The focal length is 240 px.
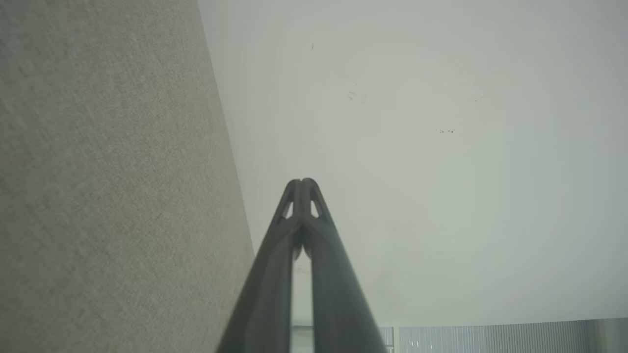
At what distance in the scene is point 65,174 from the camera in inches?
5.18

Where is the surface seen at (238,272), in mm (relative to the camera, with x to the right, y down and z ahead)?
(-136, 196, 441)

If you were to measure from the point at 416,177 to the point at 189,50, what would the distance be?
65.1cm

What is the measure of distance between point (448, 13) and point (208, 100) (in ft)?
1.67

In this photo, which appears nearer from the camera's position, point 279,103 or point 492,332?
point 279,103

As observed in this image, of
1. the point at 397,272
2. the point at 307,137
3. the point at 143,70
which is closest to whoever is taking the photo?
the point at 143,70

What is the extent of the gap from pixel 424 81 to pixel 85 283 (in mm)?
650

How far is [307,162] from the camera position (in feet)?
2.26

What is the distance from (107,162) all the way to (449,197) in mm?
830

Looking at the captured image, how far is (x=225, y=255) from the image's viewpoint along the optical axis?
1.231ft

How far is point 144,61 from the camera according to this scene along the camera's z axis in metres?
0.20

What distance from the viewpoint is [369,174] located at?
28.13 inches

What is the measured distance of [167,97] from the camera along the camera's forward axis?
0.23 m

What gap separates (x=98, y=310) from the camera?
0.15 m

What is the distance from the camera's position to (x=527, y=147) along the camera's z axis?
650 millimetres

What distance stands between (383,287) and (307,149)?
0.73 m

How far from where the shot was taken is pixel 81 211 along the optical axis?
140 mm

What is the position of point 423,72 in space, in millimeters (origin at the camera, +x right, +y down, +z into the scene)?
(260, -220, 557)

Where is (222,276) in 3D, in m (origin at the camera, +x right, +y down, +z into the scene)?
(-0.136, 0.168, 0.364)

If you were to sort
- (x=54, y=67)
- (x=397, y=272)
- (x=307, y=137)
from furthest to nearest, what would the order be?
(x=397, y=272)
(x=307, y=137)
(x=54, y=67)

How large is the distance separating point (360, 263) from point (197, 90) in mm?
845

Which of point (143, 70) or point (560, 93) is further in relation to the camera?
point (560, 93)

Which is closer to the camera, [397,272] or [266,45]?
[266,45]
